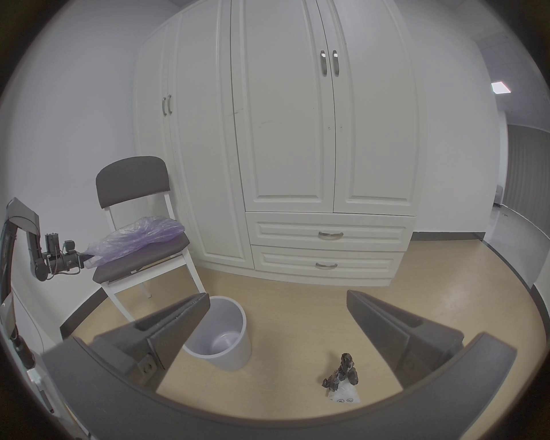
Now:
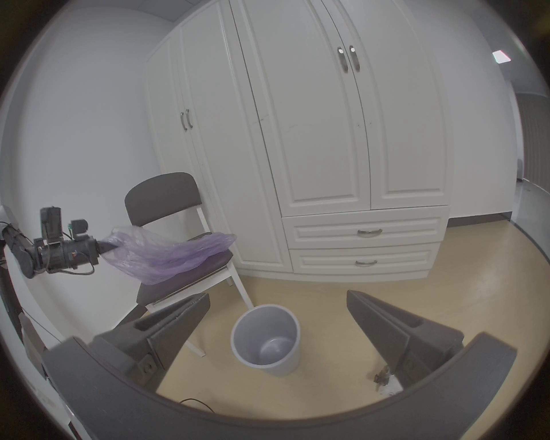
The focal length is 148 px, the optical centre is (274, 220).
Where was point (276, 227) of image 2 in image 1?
[239, 221]
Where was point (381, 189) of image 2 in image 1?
[345, 193]
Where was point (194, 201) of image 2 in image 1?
[163, 187]
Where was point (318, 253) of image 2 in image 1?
[279, 251]
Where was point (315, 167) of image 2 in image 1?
[281, 165]
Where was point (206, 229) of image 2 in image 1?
[171, 217]
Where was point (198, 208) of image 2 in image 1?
[166, 194]
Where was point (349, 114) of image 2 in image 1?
[320, 116]
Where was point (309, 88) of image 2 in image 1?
[286, 87]
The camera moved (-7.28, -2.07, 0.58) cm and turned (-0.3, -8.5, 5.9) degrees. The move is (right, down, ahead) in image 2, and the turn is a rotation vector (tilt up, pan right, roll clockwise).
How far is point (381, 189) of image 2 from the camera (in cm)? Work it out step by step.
Same point in image 1: (345, 193)
Lens distortion: too large to triangulate
Depth ~ 50.8 cm
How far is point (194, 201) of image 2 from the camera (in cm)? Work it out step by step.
Same point in image 1: (163, 187)
Lens distortion: too large to triangulate
Depth ~ 72.2 cm
